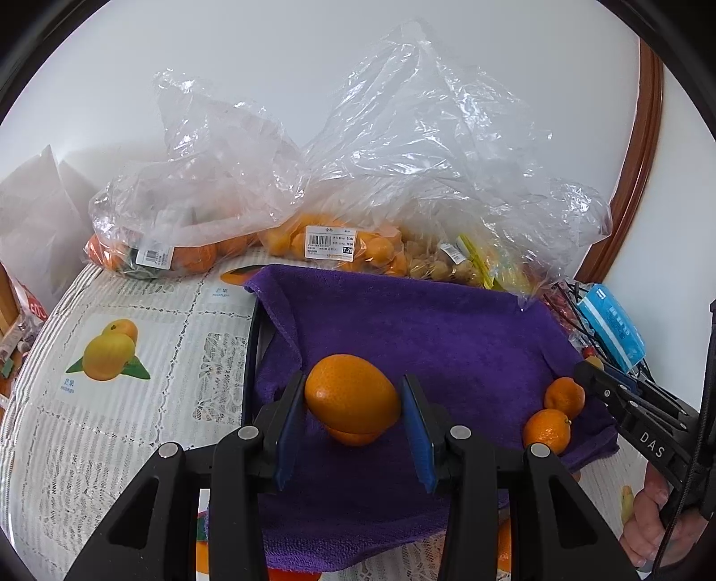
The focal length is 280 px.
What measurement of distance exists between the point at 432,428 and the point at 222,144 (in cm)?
20.8

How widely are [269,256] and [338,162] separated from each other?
16.2 cm

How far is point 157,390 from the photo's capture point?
0.488 feet

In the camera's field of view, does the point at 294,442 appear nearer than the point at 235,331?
Yes

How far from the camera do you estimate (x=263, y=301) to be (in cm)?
19.3

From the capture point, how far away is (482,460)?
0.063m

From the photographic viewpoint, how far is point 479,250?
0.308m

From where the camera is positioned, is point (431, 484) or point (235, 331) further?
point (235, 331)

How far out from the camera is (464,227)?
285mm

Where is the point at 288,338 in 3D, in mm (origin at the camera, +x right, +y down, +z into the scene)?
(-45, 20, 190)

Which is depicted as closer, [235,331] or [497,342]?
[235,331]

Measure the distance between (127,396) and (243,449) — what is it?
5.70 inches

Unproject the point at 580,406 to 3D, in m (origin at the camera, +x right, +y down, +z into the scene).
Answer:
(0.208, 0.088, 0.175)

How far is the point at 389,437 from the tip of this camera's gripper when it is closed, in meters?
0.065

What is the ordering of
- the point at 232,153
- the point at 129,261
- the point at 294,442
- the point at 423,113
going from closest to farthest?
the point at 294,442 → the point at 423,113 → the point at 232,153 → the point at 129,261

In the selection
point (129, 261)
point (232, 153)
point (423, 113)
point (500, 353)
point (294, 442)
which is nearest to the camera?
point (294, 442)

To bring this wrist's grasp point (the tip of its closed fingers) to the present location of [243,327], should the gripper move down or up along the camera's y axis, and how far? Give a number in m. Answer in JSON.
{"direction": "up", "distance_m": 0.021}

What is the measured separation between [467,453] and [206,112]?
0.794 feet

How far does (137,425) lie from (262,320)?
12.0 cm

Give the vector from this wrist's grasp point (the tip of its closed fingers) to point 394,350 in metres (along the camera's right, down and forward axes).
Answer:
(0.035, -0.001, 0.096)

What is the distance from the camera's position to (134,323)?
18.1cm

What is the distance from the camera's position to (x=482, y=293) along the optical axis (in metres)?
0.280

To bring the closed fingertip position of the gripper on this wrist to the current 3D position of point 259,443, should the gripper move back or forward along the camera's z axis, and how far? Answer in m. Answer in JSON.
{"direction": "back", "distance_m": 0.058}

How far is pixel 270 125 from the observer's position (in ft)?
0.491

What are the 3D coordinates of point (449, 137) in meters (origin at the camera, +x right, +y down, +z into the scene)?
(0.056, -0.099, 0.129)

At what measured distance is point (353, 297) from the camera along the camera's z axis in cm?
24.7

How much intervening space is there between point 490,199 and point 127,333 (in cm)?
28.4
